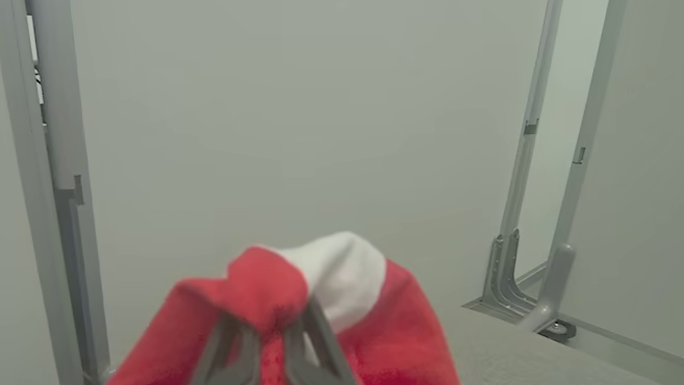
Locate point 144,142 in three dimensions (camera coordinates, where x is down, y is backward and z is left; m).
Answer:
(-0.059, -0.584, 0.229)

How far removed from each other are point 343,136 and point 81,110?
0.387 m

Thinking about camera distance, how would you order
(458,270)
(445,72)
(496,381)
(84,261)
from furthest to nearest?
(458,270) > (445,72) > (84,261) > (496,381)

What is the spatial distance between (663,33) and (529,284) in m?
0.568

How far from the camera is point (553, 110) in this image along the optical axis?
113.7cm

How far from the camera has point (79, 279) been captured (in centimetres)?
55.6

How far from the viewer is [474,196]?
1.090 meters

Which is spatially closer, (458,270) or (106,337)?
(106,337)

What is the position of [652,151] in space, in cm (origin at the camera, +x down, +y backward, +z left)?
(-6.9, -98.1, -55.0)

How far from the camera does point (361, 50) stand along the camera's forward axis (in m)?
0.791

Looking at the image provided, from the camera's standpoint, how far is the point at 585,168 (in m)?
1.067

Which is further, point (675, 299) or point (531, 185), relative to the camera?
point (531, 185)

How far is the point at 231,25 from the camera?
63.7 centimetres

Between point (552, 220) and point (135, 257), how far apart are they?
3.012ft

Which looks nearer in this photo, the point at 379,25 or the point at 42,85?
the point at 42,85

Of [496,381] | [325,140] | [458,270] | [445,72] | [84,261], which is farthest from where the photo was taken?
[458,270]

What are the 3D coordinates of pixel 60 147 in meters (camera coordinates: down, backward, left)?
(-0.050, -0.520, 0.297)

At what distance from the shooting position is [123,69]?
1.818 feet

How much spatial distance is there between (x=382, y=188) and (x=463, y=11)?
1.070ft

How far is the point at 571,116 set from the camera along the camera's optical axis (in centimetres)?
111.1

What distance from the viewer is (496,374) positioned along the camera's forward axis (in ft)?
1.549

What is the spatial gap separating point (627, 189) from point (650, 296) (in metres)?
0.205

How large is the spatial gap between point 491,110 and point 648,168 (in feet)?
0.963
